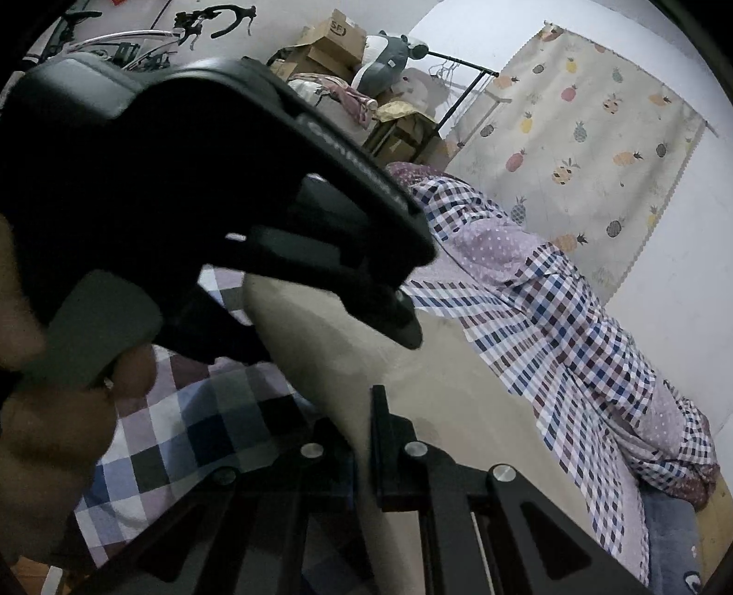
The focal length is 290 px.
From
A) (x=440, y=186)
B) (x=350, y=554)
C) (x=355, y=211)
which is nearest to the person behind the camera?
(x=355, y=211)

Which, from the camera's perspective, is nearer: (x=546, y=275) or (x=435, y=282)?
(x=435, y=282)

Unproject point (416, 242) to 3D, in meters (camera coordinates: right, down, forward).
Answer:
(0.014, -0.016, 0.078)

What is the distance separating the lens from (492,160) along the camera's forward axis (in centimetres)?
128.0

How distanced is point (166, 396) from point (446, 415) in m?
0.222

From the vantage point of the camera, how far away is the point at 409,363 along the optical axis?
26.5 cm

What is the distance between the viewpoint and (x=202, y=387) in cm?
14.5

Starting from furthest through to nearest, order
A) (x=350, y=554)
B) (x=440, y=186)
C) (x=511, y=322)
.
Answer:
1. (x=440, y=186)
2. (x=511, y=322)
3. (x=350, y=554)

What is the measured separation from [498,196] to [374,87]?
0.848m

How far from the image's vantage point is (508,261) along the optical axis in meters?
0.796

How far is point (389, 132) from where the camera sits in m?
1.294

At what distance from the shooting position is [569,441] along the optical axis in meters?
0.367

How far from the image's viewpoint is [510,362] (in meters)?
0.480

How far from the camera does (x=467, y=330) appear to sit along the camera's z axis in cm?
47.0

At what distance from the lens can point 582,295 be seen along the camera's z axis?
72.0 centimetres

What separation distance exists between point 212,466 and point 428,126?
5.410ft

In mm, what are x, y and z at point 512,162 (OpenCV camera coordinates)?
(742, -706, 1214)

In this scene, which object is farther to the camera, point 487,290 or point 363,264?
point 487,290

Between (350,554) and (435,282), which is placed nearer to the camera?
(350,554)

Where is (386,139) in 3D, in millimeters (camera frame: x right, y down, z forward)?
(103, -820, 1316)

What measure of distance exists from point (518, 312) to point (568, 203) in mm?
764

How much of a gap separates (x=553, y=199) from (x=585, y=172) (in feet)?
0.820

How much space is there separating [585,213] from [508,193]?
1.318 ft
